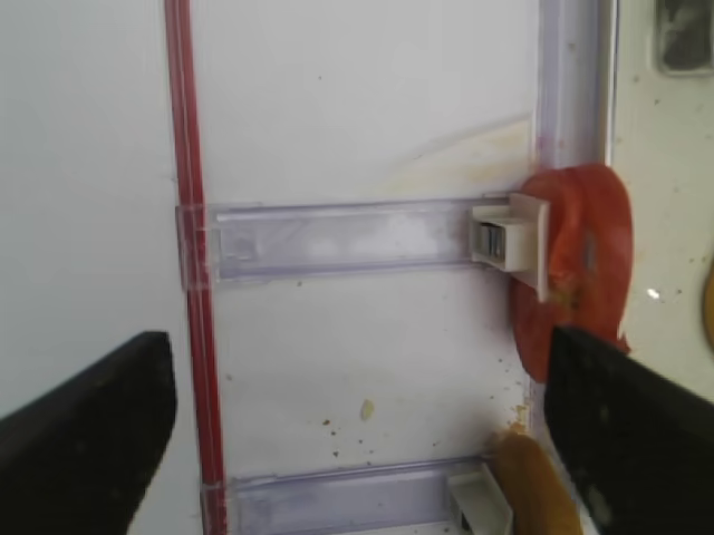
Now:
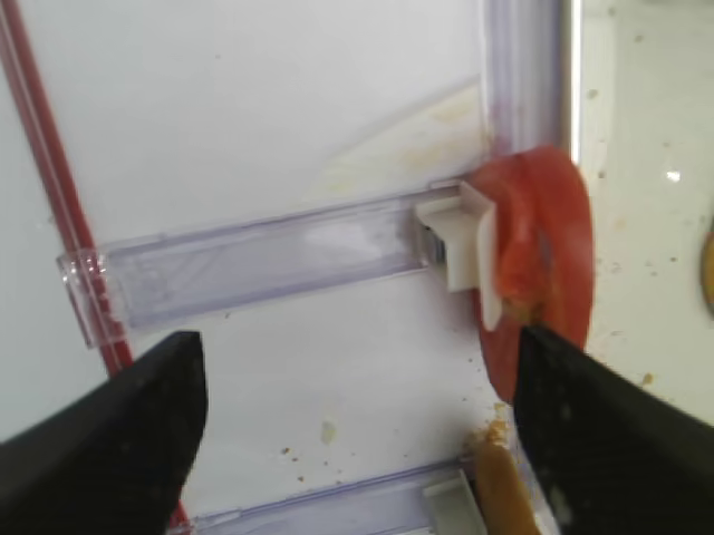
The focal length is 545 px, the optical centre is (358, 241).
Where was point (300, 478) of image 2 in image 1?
[335, 453]
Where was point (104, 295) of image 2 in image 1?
[203, 246]
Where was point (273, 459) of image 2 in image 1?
[313, 430]
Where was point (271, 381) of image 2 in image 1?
[325, 351]
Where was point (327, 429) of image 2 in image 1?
[366, 406]
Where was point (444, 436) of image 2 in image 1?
[468, 431]
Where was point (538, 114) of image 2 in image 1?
[577, 149]
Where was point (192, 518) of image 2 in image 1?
[229, 477]
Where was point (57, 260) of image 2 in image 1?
[175, 208]
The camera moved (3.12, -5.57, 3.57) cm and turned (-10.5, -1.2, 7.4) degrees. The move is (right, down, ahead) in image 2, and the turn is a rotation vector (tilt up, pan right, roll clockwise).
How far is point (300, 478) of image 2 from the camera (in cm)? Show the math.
In image 1: (335, 453)
Lens distortion: small
With the camera's turn undone = (335, 453) rotated by (10.5, 1.2, -7.4) degrees = (367, 345)
Parallax in y = 345 - 478 = -133 px
Pixels from centre = 345 - 241 = 104 px
Depth = (focal length * move down - pixels from centre * move ahead) / parallax = (545 * (-5.57) - 104 * 3.57) / (-133) = (-3035.65 - 371.28) / (-133) = -3406.93 / (-133) = 25.6 cm
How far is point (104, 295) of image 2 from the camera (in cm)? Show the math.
In image 1: (203, 246)
Lens distortion: small
With the camera's turn undone = (203, 246) rotated by (10.5, 1.2, -7.4) degrees = (209, 165)
Parallax in y = 165 - 295 = -130 px
Pixels from centre = 165 - 241 = -76 px
Depth = (focal length * move down - pixels from centre * move ahead) / parallax = (545 * (-5.57) - (-76) * 3.57) / (-130) = (-3035.65 - (-271.32)) / (-130) = -2764.33 / (-130) = 21.3 cm
